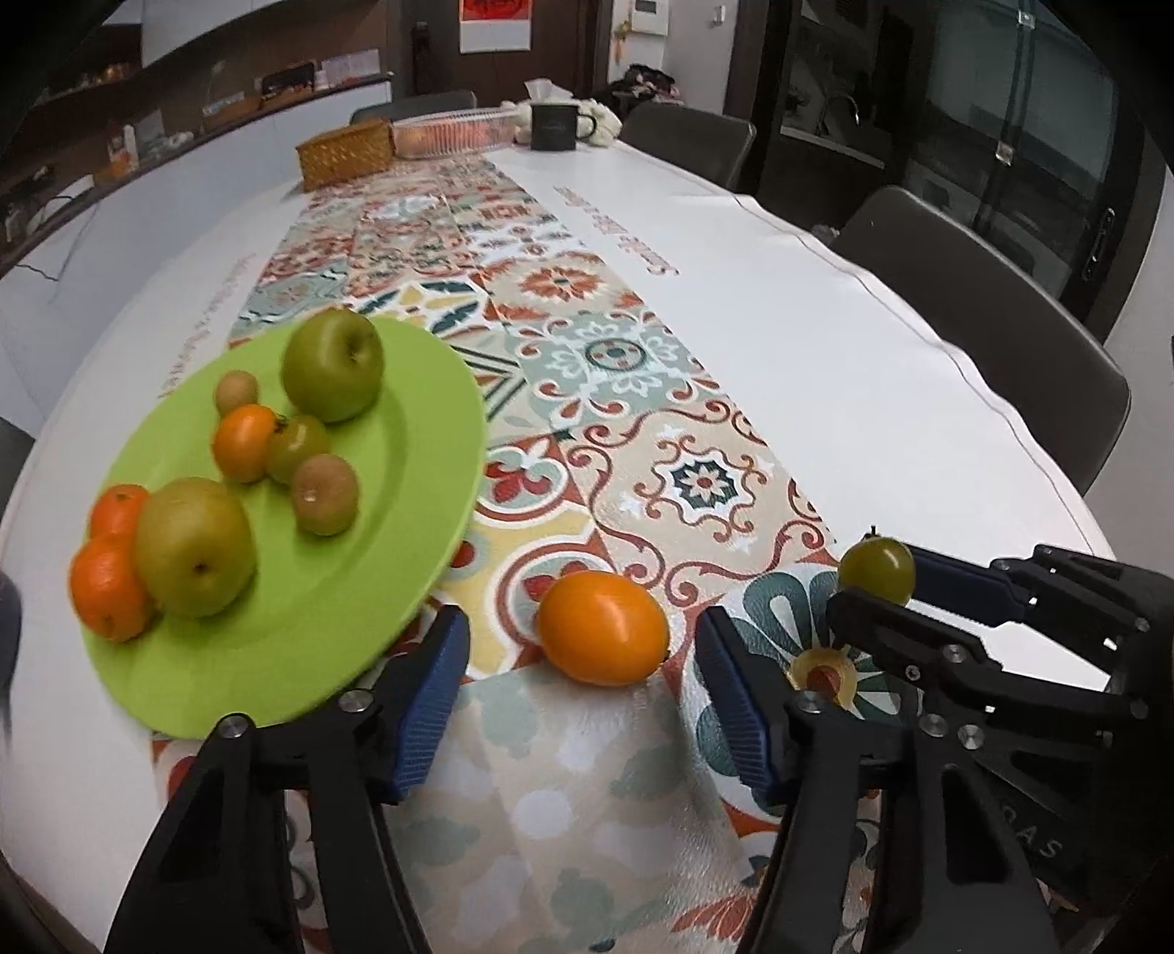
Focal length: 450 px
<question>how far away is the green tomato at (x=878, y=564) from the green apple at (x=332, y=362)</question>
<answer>about 8 inches</answer>
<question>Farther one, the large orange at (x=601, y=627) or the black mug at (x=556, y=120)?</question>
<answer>the black mug</answer>
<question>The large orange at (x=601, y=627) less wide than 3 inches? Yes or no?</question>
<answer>yes</answer>
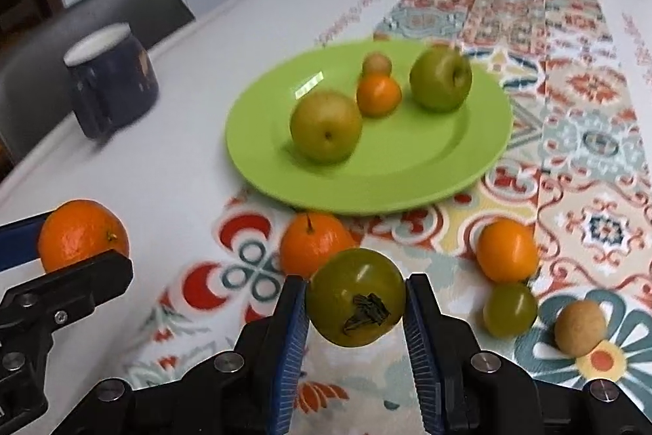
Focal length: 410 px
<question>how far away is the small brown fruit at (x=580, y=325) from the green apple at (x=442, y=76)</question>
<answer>about 8 inches</answer>
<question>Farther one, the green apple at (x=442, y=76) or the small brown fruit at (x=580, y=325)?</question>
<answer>the green apple</answer>
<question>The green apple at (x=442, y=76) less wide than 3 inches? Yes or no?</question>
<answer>yes</answer>
